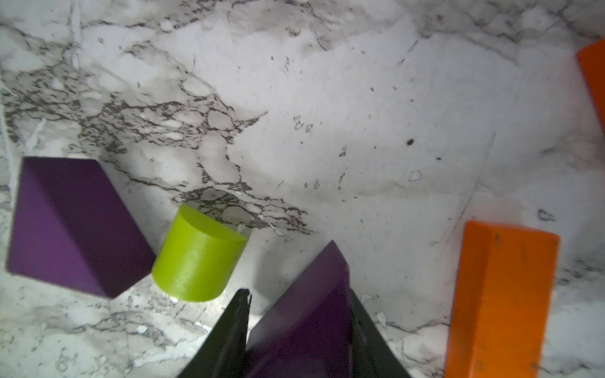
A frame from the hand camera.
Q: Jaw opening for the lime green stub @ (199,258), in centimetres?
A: 3.2 cm or so.
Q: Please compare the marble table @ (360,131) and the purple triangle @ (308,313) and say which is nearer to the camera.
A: That's the purple triangle.
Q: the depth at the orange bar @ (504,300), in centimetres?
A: Close to 8.9 cm.
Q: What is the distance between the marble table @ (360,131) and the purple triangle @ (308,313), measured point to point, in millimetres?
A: About 75 mm apart.
